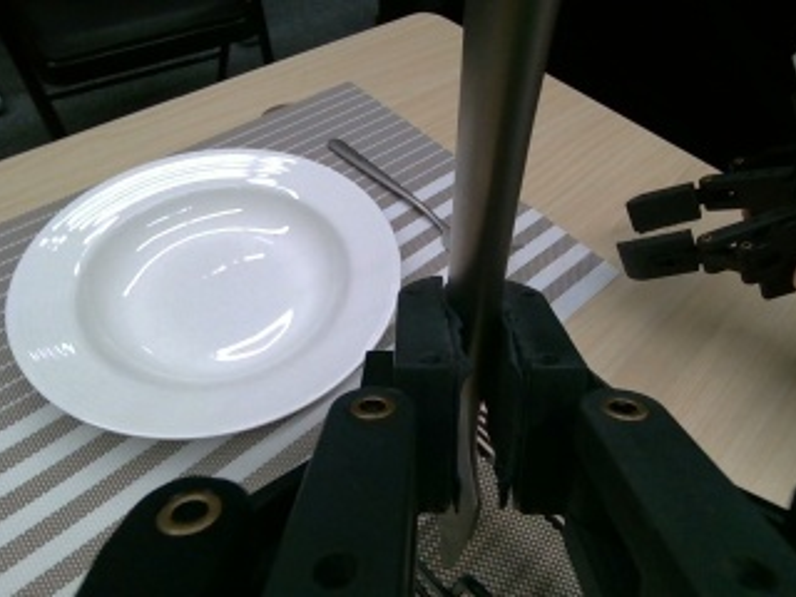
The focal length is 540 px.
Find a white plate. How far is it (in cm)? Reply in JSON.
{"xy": [195, 287], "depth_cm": 33.2}
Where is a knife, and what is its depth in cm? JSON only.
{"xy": [493, 160], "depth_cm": 7.4}
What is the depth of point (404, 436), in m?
0.07
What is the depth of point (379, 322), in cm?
29.3
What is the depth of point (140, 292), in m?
0.32
